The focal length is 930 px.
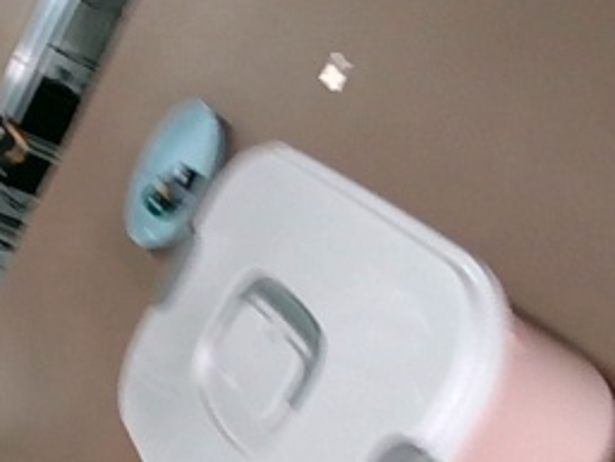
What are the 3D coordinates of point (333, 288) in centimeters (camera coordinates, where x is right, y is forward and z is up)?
(1.4, 52.3, -3.3)

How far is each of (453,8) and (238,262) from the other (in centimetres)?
33.8

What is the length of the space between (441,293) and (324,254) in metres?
0.106

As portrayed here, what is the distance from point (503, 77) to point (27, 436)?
79.9 centimetres

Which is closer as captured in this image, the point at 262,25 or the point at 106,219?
the point at 262,25

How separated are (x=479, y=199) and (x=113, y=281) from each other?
603 millimetres

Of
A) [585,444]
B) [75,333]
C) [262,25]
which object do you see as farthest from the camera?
[75,333]

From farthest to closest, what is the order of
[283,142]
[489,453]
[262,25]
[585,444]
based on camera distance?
[262,25] > [283,142] > [585,444] > [489,453]

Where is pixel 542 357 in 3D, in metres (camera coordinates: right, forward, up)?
(0.115, 0.469, -0.064)

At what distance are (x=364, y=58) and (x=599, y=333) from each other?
420 mm

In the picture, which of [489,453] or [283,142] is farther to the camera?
[283,142]

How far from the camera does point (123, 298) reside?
1.130 meters

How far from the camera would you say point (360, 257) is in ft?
1.697

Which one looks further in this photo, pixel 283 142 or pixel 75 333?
pixel 75 333

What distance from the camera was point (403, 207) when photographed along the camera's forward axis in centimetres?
77.0

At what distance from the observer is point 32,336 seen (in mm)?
1334

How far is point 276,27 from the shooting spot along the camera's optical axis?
1.083m

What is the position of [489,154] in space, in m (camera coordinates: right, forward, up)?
(0.133, 0.716, 0.055)

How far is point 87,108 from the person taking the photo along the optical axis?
1.527 m

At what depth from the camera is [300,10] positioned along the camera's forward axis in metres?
1.049

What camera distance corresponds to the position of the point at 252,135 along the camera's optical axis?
3.355 ft

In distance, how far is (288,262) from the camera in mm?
573

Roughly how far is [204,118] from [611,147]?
1.876 ft
